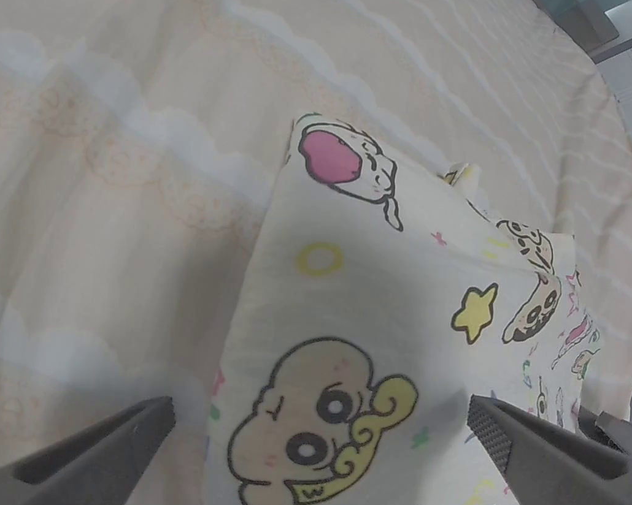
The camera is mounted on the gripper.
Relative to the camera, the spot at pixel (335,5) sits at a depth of 16 centimetres.
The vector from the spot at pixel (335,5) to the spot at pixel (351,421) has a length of 21 centimetres.
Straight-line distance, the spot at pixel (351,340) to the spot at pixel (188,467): 6 centimetres.
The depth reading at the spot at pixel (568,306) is 14 centimetres.
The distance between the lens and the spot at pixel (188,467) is 8 centimetres.
